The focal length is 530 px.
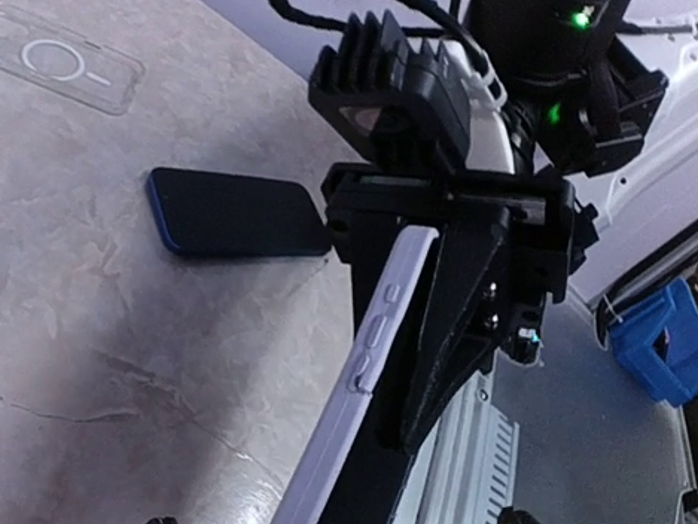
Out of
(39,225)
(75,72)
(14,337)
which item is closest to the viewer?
(14,337)

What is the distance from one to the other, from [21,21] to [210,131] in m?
0.200

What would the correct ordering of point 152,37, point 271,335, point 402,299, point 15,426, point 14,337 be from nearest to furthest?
point 402,299
point 15,426
point 14,337
point 271,335
point 152,37

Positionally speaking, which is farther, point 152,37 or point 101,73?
point 152,37

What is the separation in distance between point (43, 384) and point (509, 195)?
22.6cm

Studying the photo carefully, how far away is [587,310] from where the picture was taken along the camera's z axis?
0.712m

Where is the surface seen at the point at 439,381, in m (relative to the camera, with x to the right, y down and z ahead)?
(0.031, 0.040, 0.174)

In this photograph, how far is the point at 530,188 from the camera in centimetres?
18.2

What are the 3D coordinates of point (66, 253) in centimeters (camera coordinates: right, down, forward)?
(-16.2, -0.6, 27.3)

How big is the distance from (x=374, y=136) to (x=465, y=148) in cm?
2.7

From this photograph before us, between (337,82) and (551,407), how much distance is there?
461mm

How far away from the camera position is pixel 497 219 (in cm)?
17.3

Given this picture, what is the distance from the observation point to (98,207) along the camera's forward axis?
306 mm

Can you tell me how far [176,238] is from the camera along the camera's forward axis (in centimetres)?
32.0

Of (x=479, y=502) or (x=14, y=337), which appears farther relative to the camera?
(x=479, y=502)

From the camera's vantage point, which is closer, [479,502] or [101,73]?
[479,502]

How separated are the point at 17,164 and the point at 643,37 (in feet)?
1.294

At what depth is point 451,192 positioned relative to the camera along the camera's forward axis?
18.9 cm

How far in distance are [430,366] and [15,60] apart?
1.237ft

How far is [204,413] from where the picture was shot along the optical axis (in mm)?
272

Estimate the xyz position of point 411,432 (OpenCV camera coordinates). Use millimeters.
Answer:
(20, 55, 163)

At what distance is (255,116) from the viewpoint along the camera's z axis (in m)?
0.479

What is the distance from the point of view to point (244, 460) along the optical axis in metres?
0.269
